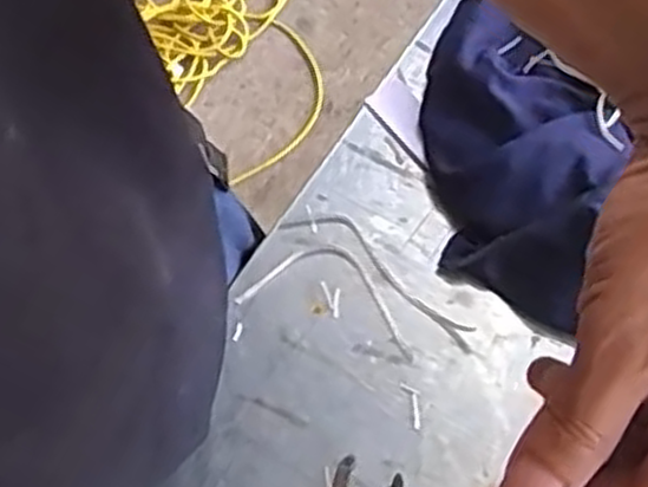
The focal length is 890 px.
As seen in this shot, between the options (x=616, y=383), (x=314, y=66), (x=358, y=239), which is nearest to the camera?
(x=616, y=383)

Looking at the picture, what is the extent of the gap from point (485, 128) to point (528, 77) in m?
0.047

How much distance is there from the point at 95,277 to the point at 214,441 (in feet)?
0.717

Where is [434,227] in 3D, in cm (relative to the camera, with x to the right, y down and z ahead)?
(7.5, -1.1, 60.3)

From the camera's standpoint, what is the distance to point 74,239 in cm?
33.2

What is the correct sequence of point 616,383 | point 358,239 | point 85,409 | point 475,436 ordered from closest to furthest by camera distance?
point 616,383
point 85,409
point 475,436
point 358,239

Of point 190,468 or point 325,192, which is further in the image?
point 325,192

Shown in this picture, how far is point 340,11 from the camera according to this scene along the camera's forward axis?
5.749ft

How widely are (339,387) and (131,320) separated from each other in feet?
0.682

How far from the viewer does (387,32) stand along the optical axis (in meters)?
1.680

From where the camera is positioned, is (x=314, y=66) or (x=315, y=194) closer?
(x=315, y=194)

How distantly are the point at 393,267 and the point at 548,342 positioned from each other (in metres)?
0.113

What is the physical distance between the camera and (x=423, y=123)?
63.1cm

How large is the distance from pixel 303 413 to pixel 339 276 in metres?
0.096

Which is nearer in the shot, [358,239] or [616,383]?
[616,383]

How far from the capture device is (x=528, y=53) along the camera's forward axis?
627 mm

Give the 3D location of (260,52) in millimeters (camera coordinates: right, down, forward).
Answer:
(-116, -354, 1698)

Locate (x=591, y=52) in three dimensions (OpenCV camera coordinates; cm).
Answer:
(7.5, -5.3, 24.4)

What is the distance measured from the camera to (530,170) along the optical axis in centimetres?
57.6

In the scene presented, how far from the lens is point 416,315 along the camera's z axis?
0.572m

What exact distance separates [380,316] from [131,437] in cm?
21.9

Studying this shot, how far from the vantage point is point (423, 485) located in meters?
0.522

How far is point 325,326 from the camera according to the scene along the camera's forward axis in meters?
0.575
